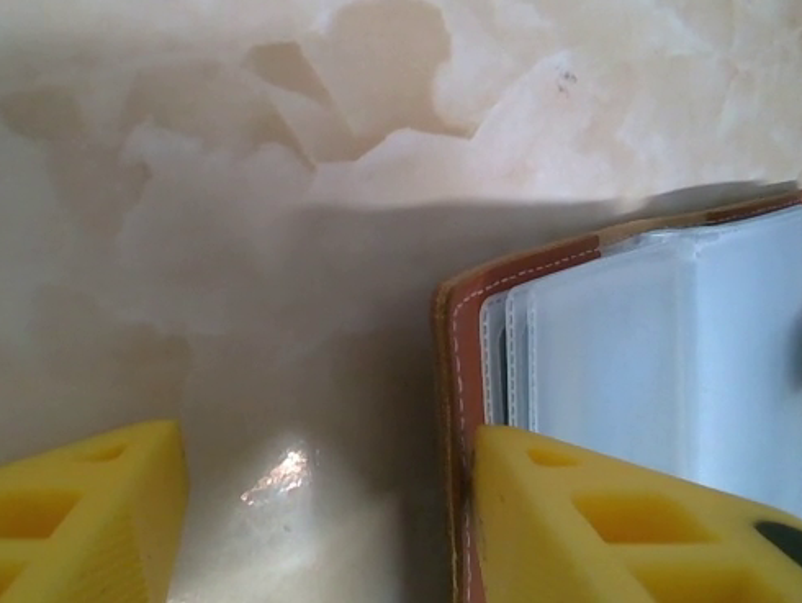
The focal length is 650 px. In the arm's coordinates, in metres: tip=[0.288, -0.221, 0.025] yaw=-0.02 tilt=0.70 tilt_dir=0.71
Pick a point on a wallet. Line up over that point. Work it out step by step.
Wallet: at (662, 344)
Going straight down, the gripper lands at: (286, 429)
Offset right in the image ≈ 0.081 m
Offset up in the image ≈ 0.008 m
Image right, in the arm's axes = (cos(yaw), sin(yaw)) = (cos(-0.02), sin(-0.02)) = (1.000, -0.020)
Image up, in the arm's axes = (-sin(yaw), cos(yaw)) = (0.020, 1.000)
Move = offset right × image right + offset up × image up = 0.081 × (1.000, -0.020) + 0.008 × (0.020, 1.000) = (0.081, 0.006) m
Goal = tip + move = (0.288, -0.221) + (0.081, 0.006) = (0.369, -0.215) m
Length of the move = √(0.081² + 0.006²) = 0.081 m
Lined up before moving (within 0.02 m)? 0.081 ≥ 0.02, so no
